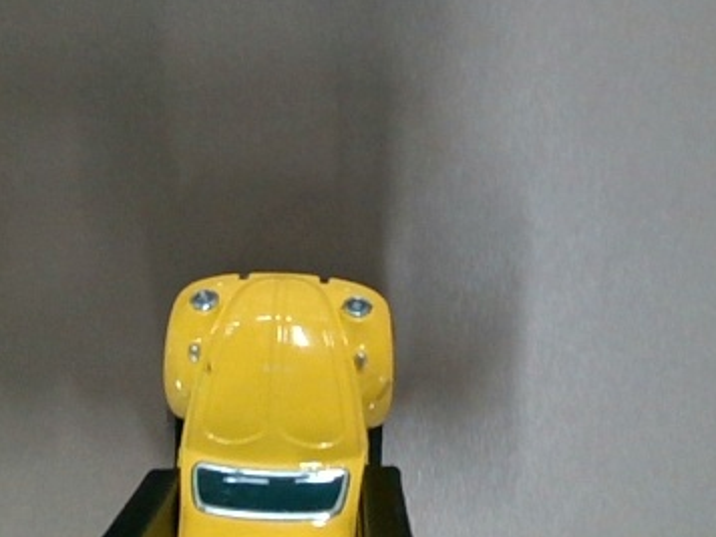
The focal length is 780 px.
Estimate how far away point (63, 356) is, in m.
0.172
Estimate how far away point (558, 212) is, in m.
0.167
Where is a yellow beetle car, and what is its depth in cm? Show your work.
Position in the image: (280, 359)
Endpoints: (179, 486), (360, 487)
Size in the image = sqrt((360 - 179)**2 + (487 - 486)**2) = 181 px
Real size ~ 3.2 cm
Depth = focal length * real size / size in the image = 780 * 3.2 / 181 = 13.8 cm
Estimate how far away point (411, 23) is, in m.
0.163
